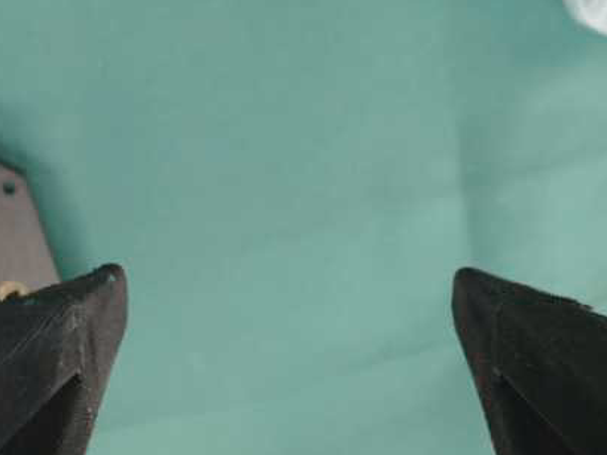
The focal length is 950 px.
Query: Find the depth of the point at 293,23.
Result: About 39 cm
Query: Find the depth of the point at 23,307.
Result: About 13 cm
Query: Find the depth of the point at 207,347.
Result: About 44 cm
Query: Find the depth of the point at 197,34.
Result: About 39 cm
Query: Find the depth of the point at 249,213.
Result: About 42 cm
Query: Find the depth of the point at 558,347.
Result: About 12 cm
